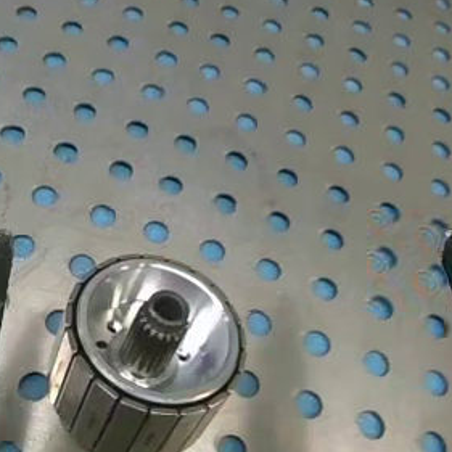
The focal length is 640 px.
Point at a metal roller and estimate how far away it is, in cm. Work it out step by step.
Position in the image: (148, 351)
Edge pixels: (58, 333), (229, 390)
Span in the image = sqrt((229 - 58)^2 + (390 - 333)^2) = 180 px
True span: about 3.5 cm
Depth = focal length * true span / span in the image = 640 * 3.5 / 180 = 12.4 cm
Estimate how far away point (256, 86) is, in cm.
20.4
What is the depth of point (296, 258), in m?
0.169
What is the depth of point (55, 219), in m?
0.162
